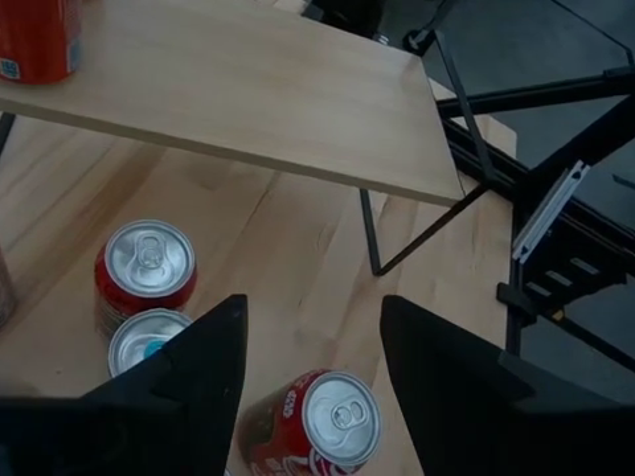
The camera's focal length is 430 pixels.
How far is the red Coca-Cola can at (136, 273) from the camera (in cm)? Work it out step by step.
Real size ≈ 6.3 cm
Endpoints: (96, 290), (191, 251)
Size in the image = √((191 − 96)² + (290 − 251)²) = 103 px
Distance = focal length × real size / size in the image = 430 × 6.3 / 103 = 26.3 cm
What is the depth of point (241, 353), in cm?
9.4
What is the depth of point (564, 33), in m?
3.55
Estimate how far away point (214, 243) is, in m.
0.43
